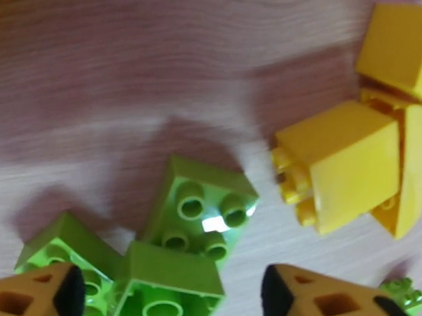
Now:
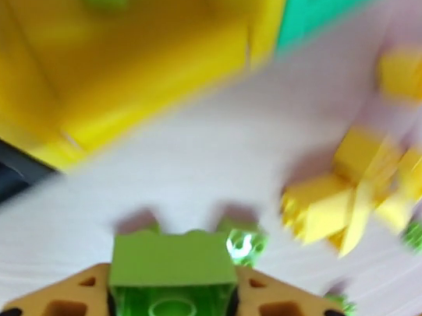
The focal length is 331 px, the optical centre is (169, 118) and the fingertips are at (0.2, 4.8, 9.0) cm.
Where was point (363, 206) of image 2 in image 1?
out of view
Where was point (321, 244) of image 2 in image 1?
[362, 221]
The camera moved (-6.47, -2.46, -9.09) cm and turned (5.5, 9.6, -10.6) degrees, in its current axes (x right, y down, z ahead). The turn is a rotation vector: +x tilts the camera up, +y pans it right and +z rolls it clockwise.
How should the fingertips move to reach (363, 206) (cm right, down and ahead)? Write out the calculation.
Match in image 1: out of view, so can't triangulate
Depth by eye ≈ 20.2 cm
Right of the camera ≈ 14.2 cm
Down from the camera ≈ 6.4 cm
From the fingertips = (right, down, depth) − fingertips = (14.2, 6.4, 20.2) − (0.2, 4.8, 9.0) = (14.0, 1.6, 11.2) cm
Between the fingers? no
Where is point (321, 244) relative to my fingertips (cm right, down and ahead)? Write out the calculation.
Match in image 1: (362, 221)
Lens distortion: too large to triangulate
Depth by eye ≈ 24.2 cm
Right of the camera ≈ 13.0 cm
Down from the camera ≈ 10.8 cm
From the fingertips = (right, down, depth) − fingertips = (13.0, 10.8, 24.2) − (0.2, 4.8, 9.0) = (12.8, 6.0, 15.2) cm
Between the fingers? no
